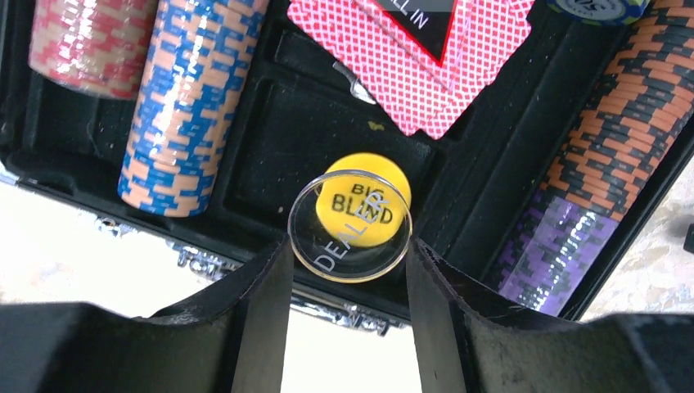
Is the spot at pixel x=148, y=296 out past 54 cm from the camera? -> No.
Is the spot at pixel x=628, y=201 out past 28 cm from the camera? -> No.
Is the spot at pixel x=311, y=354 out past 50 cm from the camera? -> No.
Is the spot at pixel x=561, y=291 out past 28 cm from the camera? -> No.
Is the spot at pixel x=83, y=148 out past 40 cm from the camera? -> No.
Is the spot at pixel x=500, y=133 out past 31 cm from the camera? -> No.
